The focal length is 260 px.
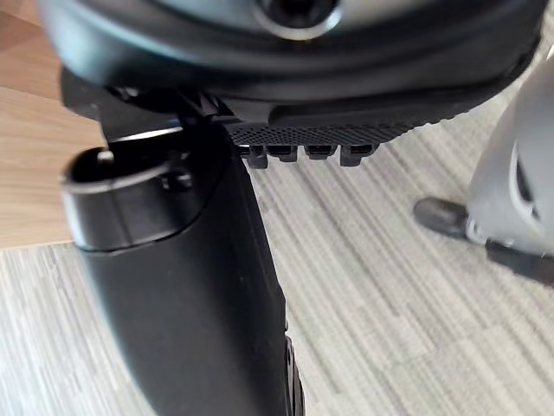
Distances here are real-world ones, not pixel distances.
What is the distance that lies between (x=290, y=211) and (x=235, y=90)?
0.623 meters

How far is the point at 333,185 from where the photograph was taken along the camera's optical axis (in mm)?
614

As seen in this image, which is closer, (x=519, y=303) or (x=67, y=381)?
(x=519, y=303)

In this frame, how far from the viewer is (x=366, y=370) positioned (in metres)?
0.579

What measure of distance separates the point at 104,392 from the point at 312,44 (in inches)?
61.21

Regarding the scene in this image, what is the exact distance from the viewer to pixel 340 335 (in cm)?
60.5

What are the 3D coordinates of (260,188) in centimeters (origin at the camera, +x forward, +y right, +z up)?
(71.7, -5.9, 6.3)

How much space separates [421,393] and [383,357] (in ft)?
0.309

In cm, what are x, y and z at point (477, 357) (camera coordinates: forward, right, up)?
(48.7, 36.7, -27.5)

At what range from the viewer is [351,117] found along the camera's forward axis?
5.9cm

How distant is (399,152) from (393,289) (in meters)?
0.287

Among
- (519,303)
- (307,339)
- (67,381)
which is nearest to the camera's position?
(519,303)

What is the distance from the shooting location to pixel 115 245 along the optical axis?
0.129ft

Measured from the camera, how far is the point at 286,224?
2.211 feet

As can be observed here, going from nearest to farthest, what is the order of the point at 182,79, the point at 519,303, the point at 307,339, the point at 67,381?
the point at 182,79 < the point at 519,303 < the point at 307,339 < the point at 67,381

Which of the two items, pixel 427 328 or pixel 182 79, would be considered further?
pixel 427 328

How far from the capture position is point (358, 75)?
47 millimetres

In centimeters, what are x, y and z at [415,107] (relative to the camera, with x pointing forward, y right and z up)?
(5.5, 2.8, 2.2)

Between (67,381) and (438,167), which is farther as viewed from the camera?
(67,381)

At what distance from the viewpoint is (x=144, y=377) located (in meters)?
0.053

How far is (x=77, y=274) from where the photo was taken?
1.192 meters

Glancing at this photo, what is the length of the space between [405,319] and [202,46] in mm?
621

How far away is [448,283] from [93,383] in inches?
58.29
